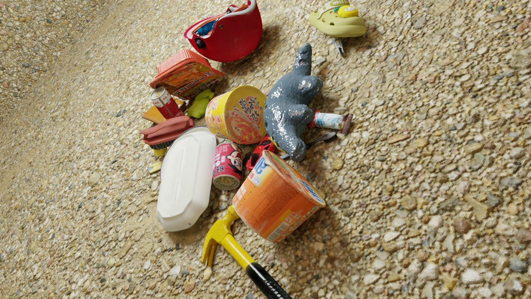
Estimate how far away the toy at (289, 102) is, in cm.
83.9
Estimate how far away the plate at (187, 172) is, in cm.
91.4
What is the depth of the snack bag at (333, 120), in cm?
80.5
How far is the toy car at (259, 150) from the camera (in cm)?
85.7
